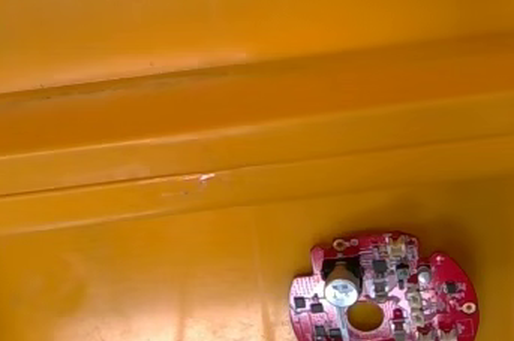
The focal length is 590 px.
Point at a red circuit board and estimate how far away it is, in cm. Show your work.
Pixel: (423, 310)
Edges: (291, 312), (478, 312)
Size in the image = 478 - 291 = 187 px
True size ≈ 9.0 cm
Depth = focal length · true size / size in the image = 590 · 9.0 / 187 = 28.4 cm
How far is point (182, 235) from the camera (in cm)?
27.8
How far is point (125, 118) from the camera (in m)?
0.214
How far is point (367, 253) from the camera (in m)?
0.275
